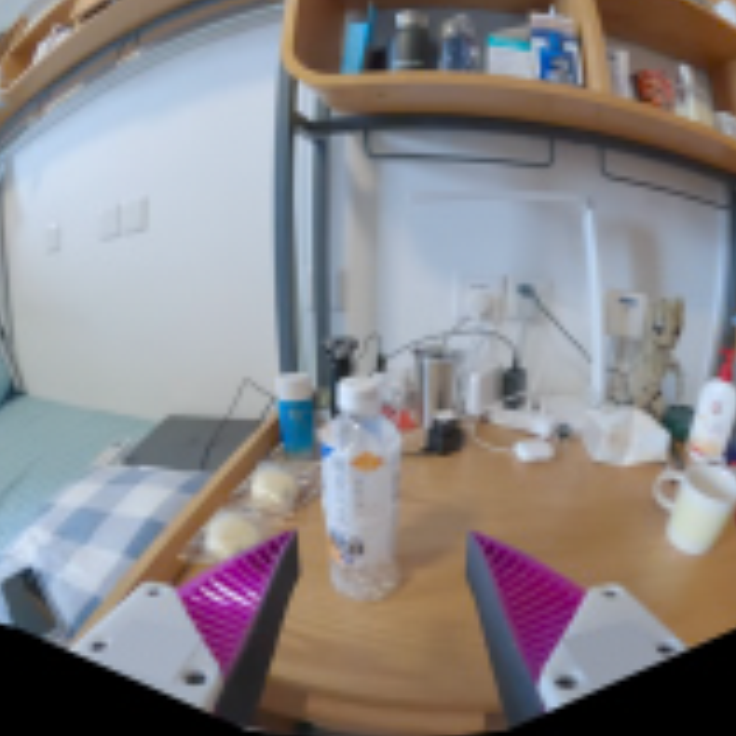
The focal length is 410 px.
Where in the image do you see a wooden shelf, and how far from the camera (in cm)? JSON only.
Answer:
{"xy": [510, 67], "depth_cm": 39.5}

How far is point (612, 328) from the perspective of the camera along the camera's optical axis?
0.62 metres

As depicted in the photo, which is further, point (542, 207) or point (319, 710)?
point (542, 207)

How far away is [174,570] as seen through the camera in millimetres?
343

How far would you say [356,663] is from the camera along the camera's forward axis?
26.1 centimetres

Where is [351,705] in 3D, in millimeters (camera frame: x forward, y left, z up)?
(221, 14, -249)

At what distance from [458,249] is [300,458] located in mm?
447

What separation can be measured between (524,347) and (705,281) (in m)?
0.44

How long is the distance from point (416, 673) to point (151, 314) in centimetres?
91.2

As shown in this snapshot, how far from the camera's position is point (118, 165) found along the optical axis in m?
0.78

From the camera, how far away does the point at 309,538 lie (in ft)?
1.36

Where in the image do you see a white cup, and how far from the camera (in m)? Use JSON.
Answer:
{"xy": [696, 514], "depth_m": 0.304}

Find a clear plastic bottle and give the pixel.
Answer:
[361,486]

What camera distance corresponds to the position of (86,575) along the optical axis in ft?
1.13

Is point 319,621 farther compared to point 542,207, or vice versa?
point 542,207

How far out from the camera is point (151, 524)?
0.45 meters

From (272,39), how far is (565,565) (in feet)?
3.38

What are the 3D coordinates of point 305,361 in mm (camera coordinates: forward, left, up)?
(780, 121, 14)

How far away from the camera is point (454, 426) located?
57.1cm

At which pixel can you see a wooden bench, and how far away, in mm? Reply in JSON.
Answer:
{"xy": [416, 626], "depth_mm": 298}

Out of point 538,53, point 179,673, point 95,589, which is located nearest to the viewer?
point 179,673
